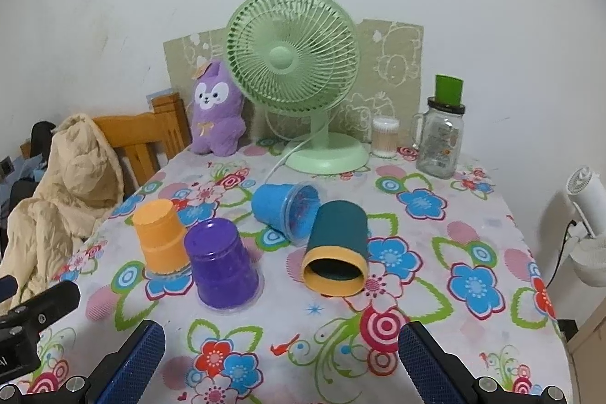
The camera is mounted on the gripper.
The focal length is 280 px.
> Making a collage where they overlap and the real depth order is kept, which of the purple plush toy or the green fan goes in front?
the green fan
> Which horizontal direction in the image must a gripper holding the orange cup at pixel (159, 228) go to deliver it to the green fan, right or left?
right
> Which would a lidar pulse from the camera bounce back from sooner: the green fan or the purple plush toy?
the green fan
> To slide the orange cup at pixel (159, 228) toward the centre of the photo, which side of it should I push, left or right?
left
